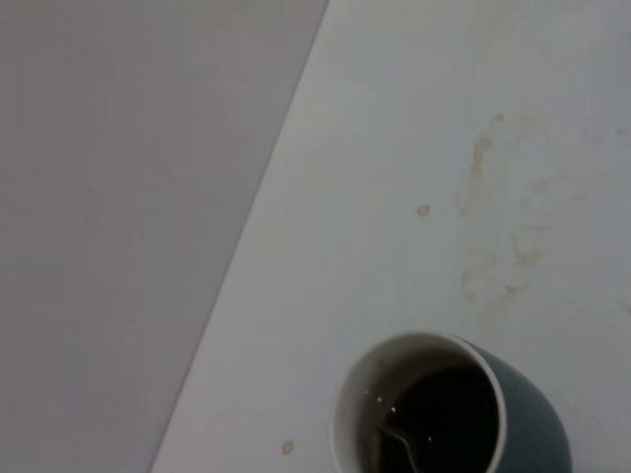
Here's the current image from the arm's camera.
From where the picture was taken, the blue spoon located at (x=398, y=445) is about 30.5 cm away.
The range from the camera to pixel (x=286, y=219) is 49.5 cm.
Pixel (x=41, y=442) sits 37.7 cm from the camera.
Pixel (x=277, y=301) is farther from the camera than pixel (x=601, y=165) by 9.9 cm.
The actual distance between the blue spoon located at (x=398, y=445) and pixel (x=132, y=190) is close to 25.2 cm.
